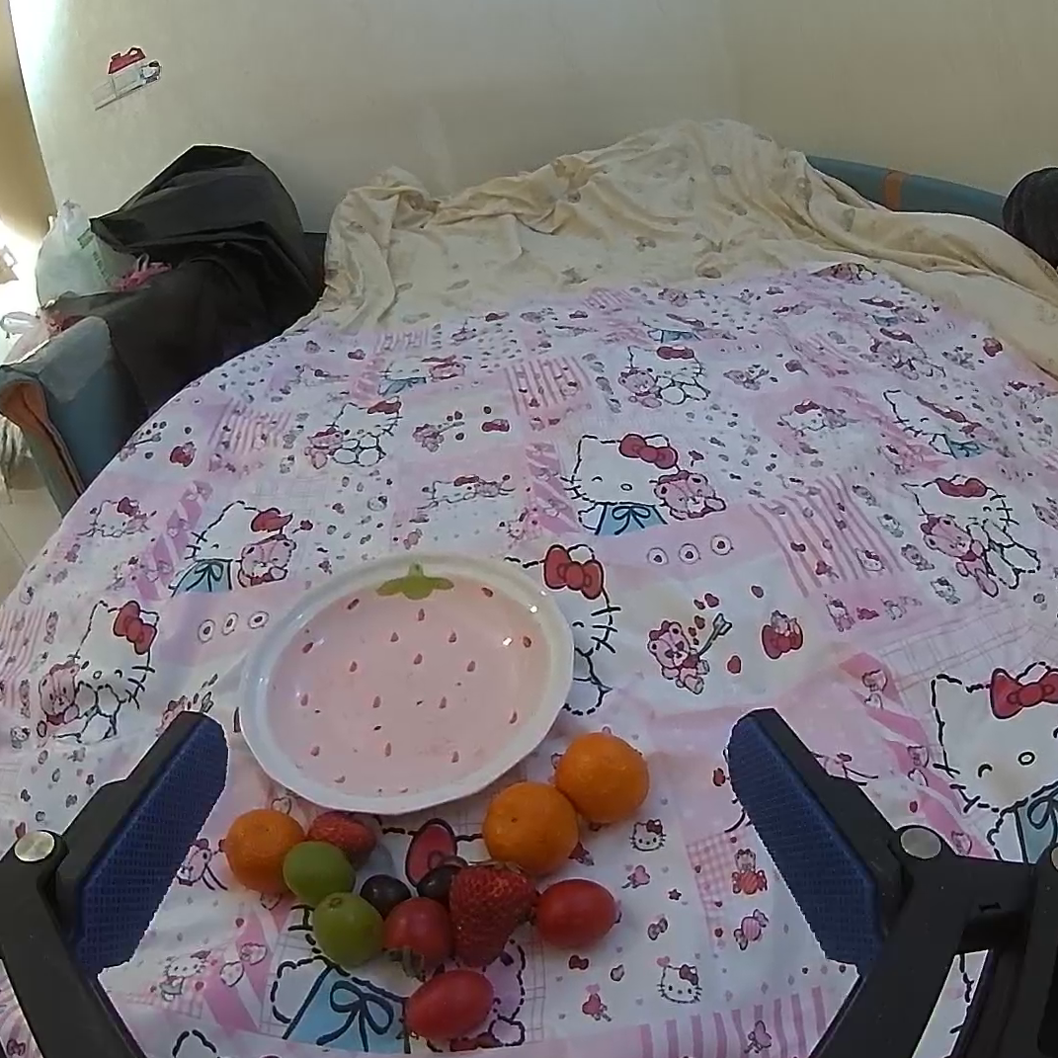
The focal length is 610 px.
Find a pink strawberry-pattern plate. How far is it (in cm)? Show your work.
Position in the image: (412, 677)
Opposite edges: (245, 736), (568, 629)
Span in the image = sqrt((568 - 245)^2 + (736 - 629)^2) = 340 px
Physical span: about 19.6 cm
Distance from the camera = focal length * physical span / span in the image = 610 * 19.6 / 340 = 35.2 cm
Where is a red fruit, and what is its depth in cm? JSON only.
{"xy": [577, 913], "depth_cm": 20.7}
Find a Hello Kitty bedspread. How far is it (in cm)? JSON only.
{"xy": [801, 494], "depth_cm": 39.7}
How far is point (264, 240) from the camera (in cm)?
109.7
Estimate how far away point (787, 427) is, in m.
0.48
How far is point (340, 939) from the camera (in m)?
0.21
